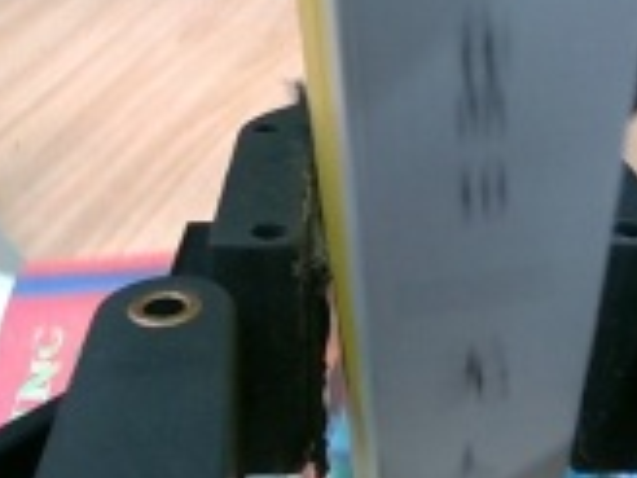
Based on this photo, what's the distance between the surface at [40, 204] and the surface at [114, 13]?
About 0.194 m
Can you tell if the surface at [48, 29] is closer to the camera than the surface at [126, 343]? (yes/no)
No
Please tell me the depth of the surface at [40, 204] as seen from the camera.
About 0.388 m
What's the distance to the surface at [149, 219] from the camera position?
About 0.369 m
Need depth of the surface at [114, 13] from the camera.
About 0.535 m
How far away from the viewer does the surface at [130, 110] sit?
About 0.440 m
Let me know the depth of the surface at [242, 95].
About 0.440 m
